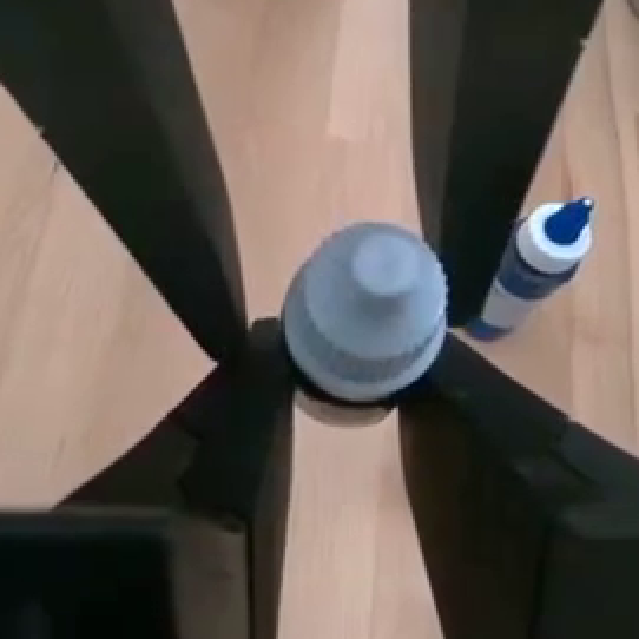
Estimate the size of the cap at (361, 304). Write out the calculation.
Physical span ≈ 1.8 cm
Opposite edges: (311, 254), (426, 369)
Span in the image = sqrt((426 - 311)^2 + (369 - 254)^2) = 163 px
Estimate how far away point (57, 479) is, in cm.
34.9
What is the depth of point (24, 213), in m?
0.407
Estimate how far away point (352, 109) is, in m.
0.454
